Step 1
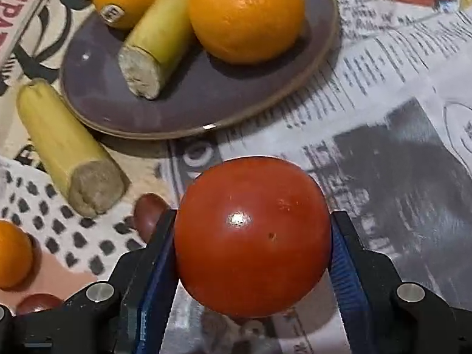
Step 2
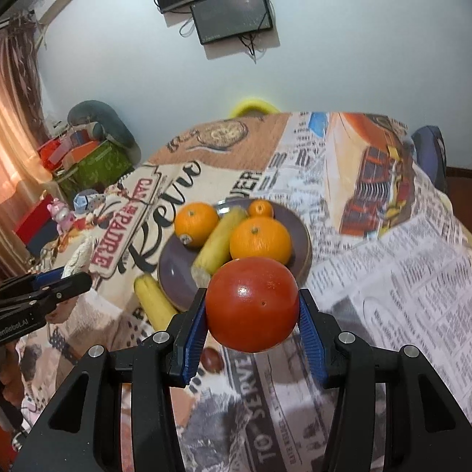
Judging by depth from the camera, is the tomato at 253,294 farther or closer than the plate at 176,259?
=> closer
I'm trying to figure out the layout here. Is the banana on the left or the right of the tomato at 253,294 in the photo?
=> left
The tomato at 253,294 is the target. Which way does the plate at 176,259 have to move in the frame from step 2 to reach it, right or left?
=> right
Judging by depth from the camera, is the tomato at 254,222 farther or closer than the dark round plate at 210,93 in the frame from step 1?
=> closer
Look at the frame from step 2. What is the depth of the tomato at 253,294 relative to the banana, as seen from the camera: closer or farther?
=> closer
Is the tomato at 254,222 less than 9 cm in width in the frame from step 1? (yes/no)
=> yes
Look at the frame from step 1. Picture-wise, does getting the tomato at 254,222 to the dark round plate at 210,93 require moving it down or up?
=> up
